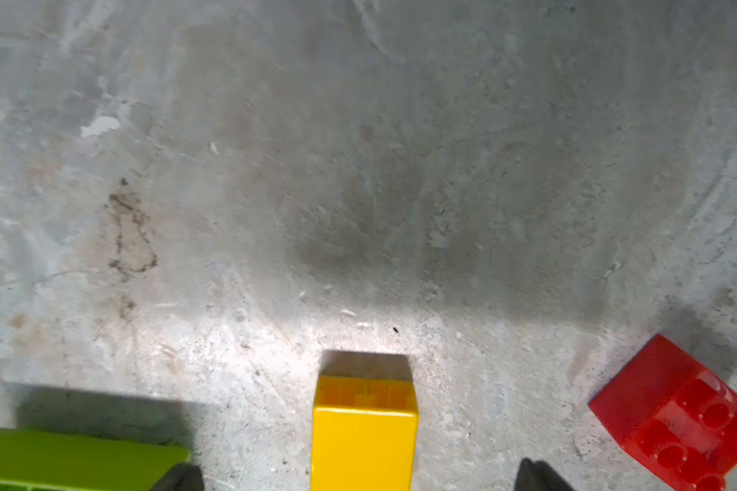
Input: Before grasping, the arm should get the long lime green lego brick seen at <43, 490> into the image centre. Should the camera yaw left or right?
Output: left
Input: If the photo were cut along a vertical line running between the long lime green lego brick seen at <43, 490> and the yellow lego brick seen at <363, 411>, which piece would hold the long lime green lego brick seen at <43, 490>, the right or left one?
Output: left
